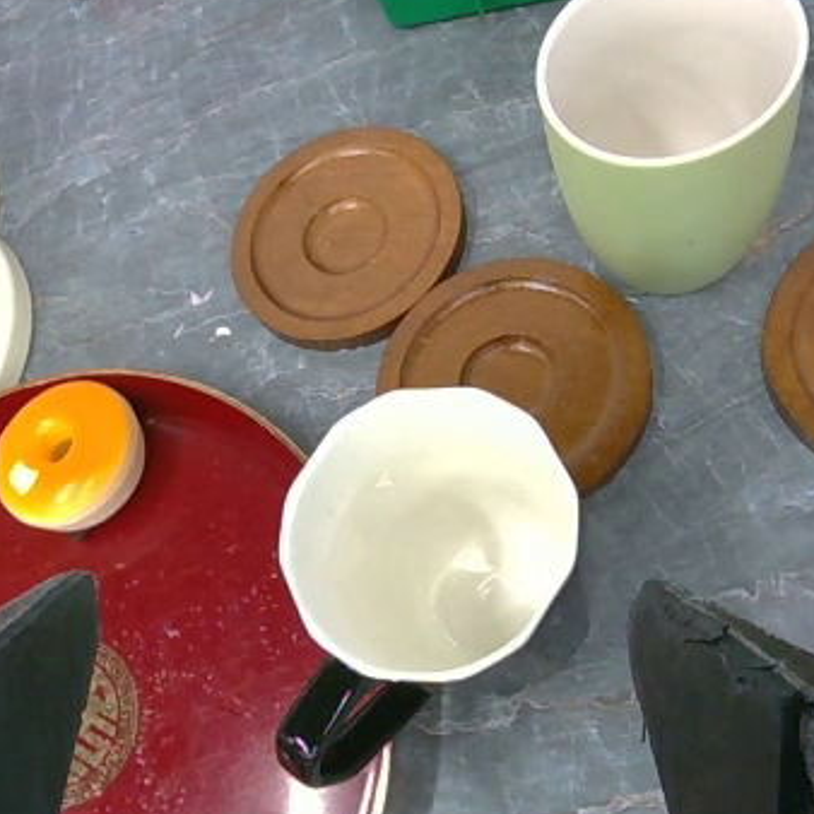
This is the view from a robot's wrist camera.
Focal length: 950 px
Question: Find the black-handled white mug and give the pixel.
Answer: (429, 538)

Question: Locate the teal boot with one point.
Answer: Not in view.

